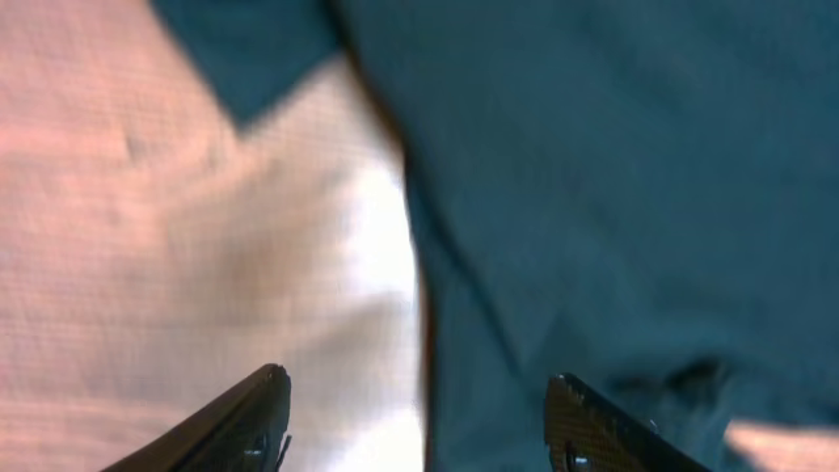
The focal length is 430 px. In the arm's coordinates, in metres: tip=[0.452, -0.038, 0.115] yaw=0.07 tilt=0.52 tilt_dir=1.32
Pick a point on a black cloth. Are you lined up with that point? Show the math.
Black cloth: pixel (619, 125)
Spot straight below the gripper: (375, 310)
Error right in the picture ~ 0.135 m
Error up in the picture ~ 0.102 m
Picture right, in the arm's axes = (cos(yaw), sin(yaw)) = (cos(0.07), sin(0.07)) = (0.998, 0.070)
Picture up, in the arm's axes = (-sin(yaw), cos(yaw)) = (-0.070, 0.998)
Move = error right * picture right + error up * picture up = 0.135 * (0.998, 0.070) + 0.102 * (-0.070, 0.998) = (0.128, 0.111) m
New position = tip + move = (0.452, -0.038) + (0.128, 0.111) = (0.580, 0.073) m
Distance to move = sqrt(0.128**2 + 0.111**2) = 0.169 m
Lined up (within 0.02 m)? 0.169 >= 0.02, so no
